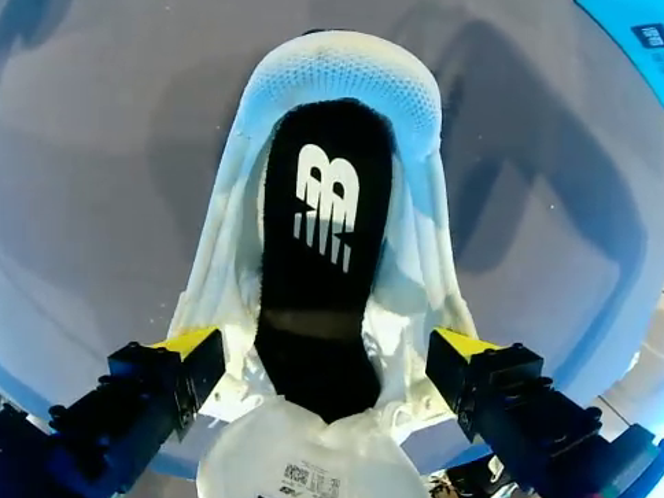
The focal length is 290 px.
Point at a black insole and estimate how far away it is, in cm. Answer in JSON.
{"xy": [329, 158], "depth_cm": 12.6}
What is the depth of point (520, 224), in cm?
19.8
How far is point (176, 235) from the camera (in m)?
0.167
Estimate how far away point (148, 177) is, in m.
0.155
